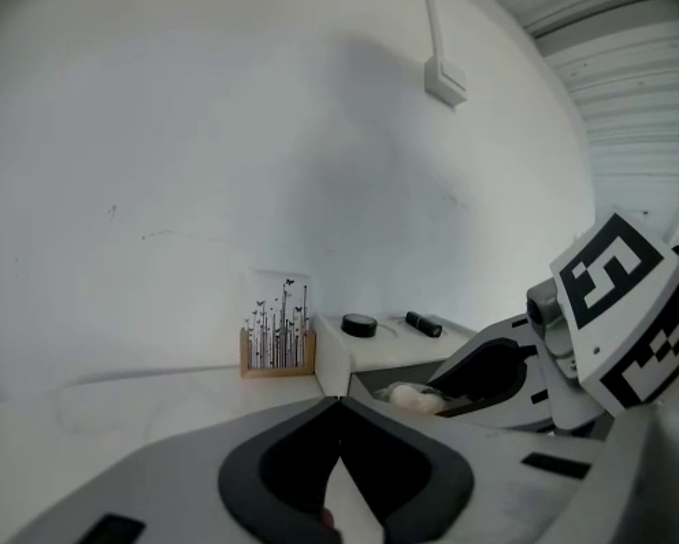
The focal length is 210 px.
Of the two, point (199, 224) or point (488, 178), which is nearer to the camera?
point (199, 224)

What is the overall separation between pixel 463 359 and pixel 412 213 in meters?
0.27

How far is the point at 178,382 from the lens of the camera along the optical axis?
0.654 feet

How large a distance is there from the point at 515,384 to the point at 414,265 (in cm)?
27.7

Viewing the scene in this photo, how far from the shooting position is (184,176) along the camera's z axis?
23.2cm

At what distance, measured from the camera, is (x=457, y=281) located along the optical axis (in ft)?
1.33

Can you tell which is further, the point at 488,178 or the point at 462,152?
the point at 488,178

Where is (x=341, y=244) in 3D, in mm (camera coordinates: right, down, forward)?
(3, -42, 314)

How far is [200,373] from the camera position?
0.756ft

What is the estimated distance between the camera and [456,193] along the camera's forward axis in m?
0.39

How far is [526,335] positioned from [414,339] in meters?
0.16

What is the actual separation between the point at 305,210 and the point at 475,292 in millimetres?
413

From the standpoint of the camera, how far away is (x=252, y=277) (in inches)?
10.66

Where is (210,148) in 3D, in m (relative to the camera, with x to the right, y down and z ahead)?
(-0.174, -0.173, 0.240)

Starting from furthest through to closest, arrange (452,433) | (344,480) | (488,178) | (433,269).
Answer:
(488,178), (433,269), (344,480), (452,433)

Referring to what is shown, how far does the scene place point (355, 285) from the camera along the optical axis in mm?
327

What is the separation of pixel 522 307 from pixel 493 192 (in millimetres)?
388

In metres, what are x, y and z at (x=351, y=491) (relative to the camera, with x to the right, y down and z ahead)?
(0.009, 0.164, 0.106)

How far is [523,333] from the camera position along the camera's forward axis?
0.12 meters

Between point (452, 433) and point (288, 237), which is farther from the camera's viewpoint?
point (288, 237)

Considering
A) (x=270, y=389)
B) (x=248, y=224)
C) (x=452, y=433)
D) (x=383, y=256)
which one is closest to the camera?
(x=452, y=433)

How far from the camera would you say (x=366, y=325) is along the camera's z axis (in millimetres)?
261

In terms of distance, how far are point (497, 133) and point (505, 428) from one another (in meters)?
0.66
